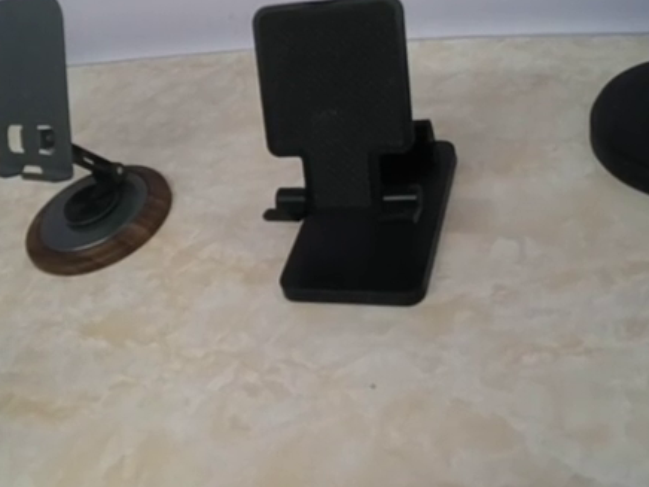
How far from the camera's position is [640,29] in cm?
48.6

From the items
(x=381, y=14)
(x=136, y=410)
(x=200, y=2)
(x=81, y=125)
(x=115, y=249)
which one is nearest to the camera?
(x=381, y=14)

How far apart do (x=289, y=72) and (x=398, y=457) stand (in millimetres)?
169

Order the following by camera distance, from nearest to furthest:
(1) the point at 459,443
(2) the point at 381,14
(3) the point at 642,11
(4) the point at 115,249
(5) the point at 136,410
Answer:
(1) the point at 459,443 → (2) the point at 381,14 → (5) the point at 136,410 → (4) the point at 115,249 → (3) the point at 642,11

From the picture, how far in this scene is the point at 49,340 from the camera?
38.0 cm

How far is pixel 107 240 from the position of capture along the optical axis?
0.417 metres

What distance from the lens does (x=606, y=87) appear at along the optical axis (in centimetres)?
40.3

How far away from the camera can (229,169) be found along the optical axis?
45.6cm

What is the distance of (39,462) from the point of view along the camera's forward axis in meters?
0.321

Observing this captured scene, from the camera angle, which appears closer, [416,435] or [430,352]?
[416,435]

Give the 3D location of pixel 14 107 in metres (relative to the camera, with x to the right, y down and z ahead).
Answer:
(-0.171, -0.075, 0.396)

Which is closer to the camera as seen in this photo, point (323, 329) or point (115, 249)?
point (323, 329)

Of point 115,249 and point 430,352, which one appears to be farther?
point 115,249

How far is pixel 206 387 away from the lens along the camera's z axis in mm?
332

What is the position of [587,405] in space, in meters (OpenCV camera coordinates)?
(0.101, 0.062, 0.280)

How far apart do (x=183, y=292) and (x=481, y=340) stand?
15.4 centimetres

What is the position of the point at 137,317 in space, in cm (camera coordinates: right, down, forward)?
(-9.4, 3.8, 37.6)

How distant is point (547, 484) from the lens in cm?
26.1

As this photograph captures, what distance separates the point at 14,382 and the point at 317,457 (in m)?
0.171

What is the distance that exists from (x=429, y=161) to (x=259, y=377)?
0.484 ft

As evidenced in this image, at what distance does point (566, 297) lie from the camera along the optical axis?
1.056 feet

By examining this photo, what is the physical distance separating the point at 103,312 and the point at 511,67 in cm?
28.6

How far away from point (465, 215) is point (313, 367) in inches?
4.41
